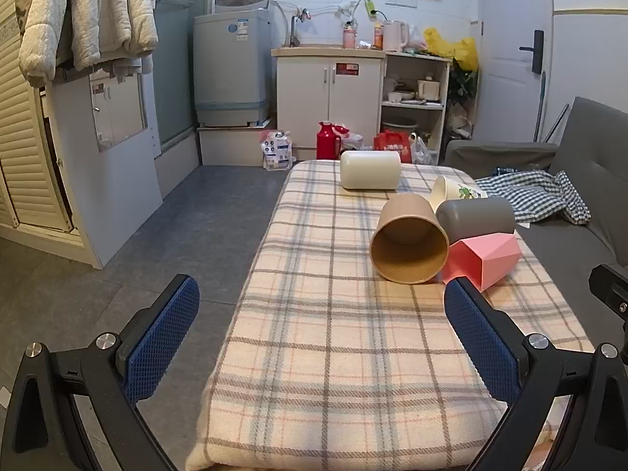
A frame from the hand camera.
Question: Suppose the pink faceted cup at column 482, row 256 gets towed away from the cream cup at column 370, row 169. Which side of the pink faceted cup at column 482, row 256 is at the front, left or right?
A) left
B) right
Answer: B

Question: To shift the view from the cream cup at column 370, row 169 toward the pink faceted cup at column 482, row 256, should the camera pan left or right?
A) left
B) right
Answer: B

